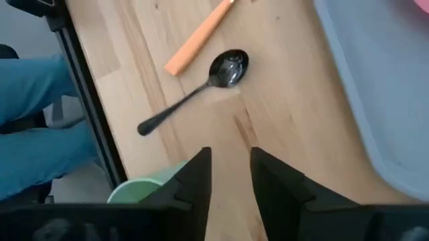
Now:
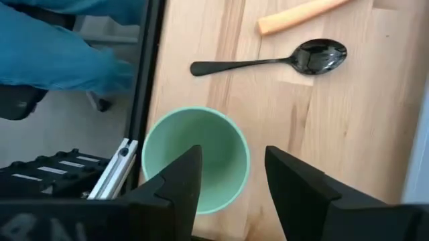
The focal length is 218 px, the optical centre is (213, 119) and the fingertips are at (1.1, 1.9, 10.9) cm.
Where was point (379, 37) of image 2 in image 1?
[271, 22]
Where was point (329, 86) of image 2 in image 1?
[253, 84]
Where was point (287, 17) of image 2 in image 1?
[188, 49]
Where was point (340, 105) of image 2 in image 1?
[273, 95]
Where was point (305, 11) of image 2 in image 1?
[201, 35]
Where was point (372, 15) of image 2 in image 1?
[255, 7]
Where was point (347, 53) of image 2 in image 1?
[247, 54]
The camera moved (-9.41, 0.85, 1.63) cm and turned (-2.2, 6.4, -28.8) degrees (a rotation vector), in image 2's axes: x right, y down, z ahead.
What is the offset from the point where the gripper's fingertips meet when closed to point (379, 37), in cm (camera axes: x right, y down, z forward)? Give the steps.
In image 1: (271, 22)
Lens distortion: small
Without the rotation = (271, 22) rotated by (2.2, -6.4, 28.8) degrees = (288, 49)
Shift in x = 288 - 379 = -91 px
Pixels from centre = 288 - 213 = 75 px
Depth = (focal length * move right - pixels from centre * move ahead) / shift = (218 * (-9.41) - 75 * 1.63) / (-91) = (-2051.38 - 122.25) / (-91) = -2173.63 / (-91) = 23.9 cm
Right of the camera: about 18.5 cm
Down from the camera: about -9.1 cm
Offset = (right, down, depth) - fingertips = (18.5, -9.1, 23.9) - (1.1, 1.9, 10.9) = (17.4, -11.0, 13.0) cm
Between the fingers? no
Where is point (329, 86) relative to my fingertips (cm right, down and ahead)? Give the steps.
In image 1: (253, 84)
Lens distortion: small
Without the rotation = (253, 84) rotated by (2.2, -6.4, 28.8) degrees = (243, 94)
Shift in x = 243 - 329 = -86 px
Pixels from centre = 243 - 213 = 30 px
Depth = (focal length * move right - pixels from centre * move ahead) / shift = (218 * (-9.41) - 30 * 1.63) / (-86) = (-2051.38 - 48.9) / (-86) = -2100.28 / (-86) = 24.4 cm
Right of the camera: about 13.1 cm
Down from the camera: about -3.8 cm
Offset = (right, down, depth) - fingertips = (13.1, -3.8, 24.4) - (1.1, 1.9, 10.9) = (12.0, -5.7, 13.5) cm
Between the fingers? no
